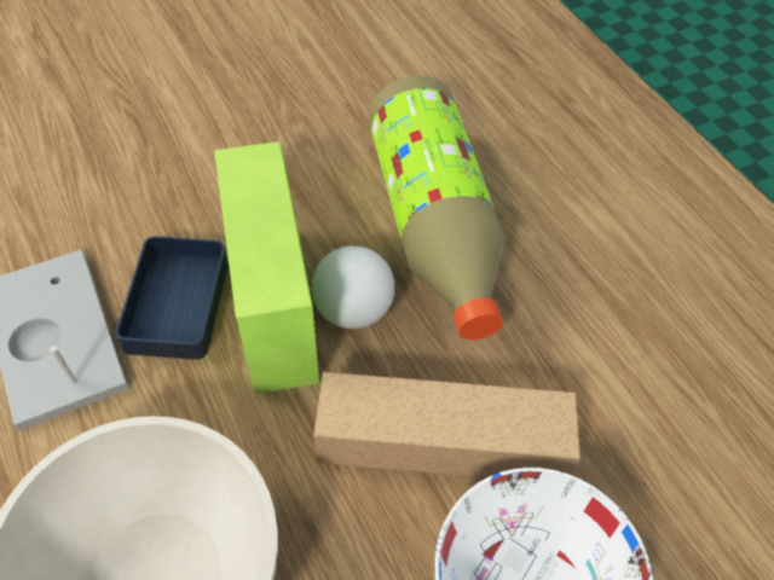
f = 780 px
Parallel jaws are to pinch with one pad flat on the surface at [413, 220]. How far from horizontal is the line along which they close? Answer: 34 degrees
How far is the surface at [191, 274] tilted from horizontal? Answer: 0 degrees
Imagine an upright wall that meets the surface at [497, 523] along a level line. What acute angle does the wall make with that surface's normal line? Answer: 60 degrees
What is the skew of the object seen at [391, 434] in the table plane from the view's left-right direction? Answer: 5 degrees
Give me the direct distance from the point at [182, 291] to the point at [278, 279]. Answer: 13.6 centimeters
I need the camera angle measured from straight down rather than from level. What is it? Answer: 35 degrees
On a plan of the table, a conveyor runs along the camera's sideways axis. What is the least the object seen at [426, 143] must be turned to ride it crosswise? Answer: 14 degrees
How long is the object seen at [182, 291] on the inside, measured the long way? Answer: 8.5 centimeters
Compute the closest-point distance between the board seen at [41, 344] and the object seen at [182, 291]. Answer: 0.4 centimeters
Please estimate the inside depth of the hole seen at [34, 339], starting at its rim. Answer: 0.8 centimeters
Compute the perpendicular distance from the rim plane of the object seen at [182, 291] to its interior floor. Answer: 1.8 centimeters
